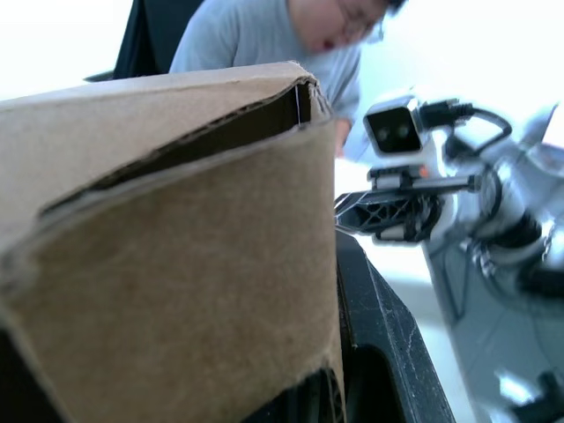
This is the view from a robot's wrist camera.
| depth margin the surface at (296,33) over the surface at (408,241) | 523 mm |
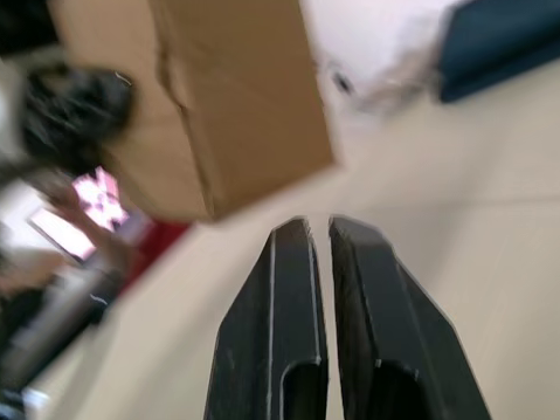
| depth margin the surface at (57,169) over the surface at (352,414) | 168 mm |
